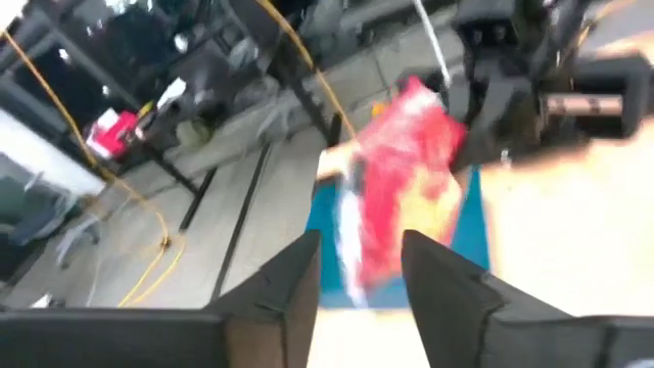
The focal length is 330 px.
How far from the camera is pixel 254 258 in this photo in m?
1.940

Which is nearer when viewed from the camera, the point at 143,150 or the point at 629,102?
the point at 629,102

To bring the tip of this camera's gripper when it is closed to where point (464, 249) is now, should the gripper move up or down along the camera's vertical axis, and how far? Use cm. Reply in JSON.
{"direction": "down", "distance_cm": 6.0}

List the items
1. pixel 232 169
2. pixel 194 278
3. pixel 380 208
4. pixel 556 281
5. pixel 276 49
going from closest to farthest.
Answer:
pixel 380 208 → pixel 556 281 → pixel 276 49 → pixel 194 278 → pixel 232 169

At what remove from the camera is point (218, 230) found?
2.361m

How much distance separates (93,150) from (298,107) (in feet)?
5.310

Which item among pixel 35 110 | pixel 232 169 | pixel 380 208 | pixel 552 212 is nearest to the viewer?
pixel 380 208

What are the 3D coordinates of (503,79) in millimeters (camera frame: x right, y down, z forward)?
(143, -89, 271)

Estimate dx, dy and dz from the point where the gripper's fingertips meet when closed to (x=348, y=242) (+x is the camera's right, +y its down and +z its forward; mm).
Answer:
(-1, 9, 58)

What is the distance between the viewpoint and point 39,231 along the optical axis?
10.961 feet

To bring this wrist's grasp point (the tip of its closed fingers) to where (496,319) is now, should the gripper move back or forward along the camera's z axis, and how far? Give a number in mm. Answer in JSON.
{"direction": "back", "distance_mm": 53}

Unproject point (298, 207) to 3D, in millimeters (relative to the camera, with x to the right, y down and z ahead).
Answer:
(-194, 122, 2059)

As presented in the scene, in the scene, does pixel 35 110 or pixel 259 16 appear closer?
pixel 259 16

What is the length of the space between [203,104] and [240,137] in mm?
1448

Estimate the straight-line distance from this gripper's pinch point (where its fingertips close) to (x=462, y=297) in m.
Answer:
0.046

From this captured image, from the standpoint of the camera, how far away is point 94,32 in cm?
324.0

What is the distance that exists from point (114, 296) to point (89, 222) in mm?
1682

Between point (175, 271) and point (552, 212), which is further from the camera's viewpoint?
point (175, 271)

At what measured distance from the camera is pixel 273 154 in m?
2.713

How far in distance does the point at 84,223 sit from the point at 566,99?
4.621 m

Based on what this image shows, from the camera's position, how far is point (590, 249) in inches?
13.80

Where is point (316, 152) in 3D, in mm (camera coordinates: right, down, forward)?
(-100, -247, 2381)

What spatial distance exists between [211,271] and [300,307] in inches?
86.06

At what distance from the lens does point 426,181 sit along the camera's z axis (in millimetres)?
195

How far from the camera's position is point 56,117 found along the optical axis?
12.683 feet

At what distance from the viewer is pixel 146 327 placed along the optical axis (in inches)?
1.39

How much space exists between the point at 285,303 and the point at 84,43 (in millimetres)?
4322
